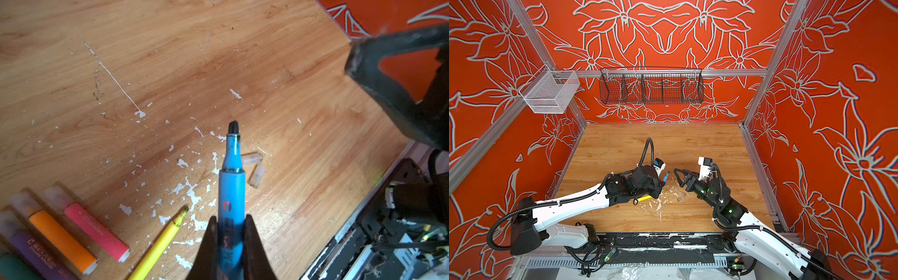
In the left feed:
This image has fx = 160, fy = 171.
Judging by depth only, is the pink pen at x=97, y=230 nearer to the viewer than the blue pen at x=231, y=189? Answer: nope
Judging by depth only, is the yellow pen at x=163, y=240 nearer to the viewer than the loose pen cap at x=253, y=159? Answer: yep
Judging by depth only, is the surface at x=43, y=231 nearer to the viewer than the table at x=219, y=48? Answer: yep
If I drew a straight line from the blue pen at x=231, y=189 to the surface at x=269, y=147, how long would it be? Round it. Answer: approx. 0.23 metres
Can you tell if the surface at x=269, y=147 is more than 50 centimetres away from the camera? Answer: nope
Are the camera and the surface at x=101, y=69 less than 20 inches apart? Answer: yep
